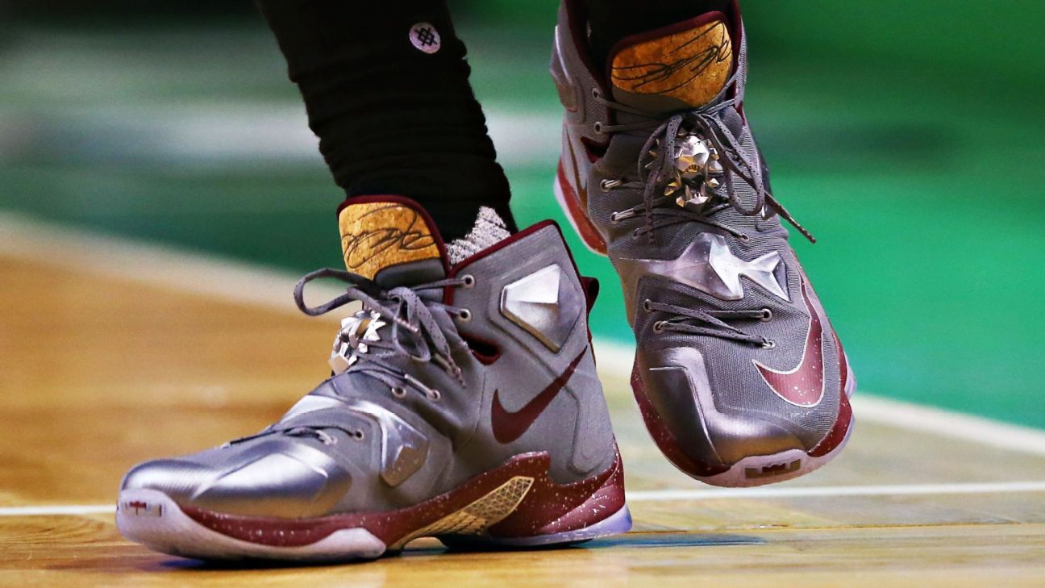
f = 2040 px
Q: Report the depth value at the maroon midsole at (413, 518). I need it in m. No need to be exact.
A: 1.1
Q: Where along the depth axis is the gray nike sneaker at (413, 414), counting from the camera in m? No need to be exact.
A: 1.1
Q: quick q: the maroon nike swoosh at (807, 367) under 3.1 m from the cam? (yes/no)
A: yes
Q: For this image, is the gold tongue tag at (677, 64) less than 0.62 m away from the camera? (yes/no)
A: no
Q: What is the distance between the camera and the point at (642, 139) in m? No need to be exact.
A: 1.3
Q: What depth does the camera see the point at (732, 339) at in m? No need to be exact.
A: 1.3
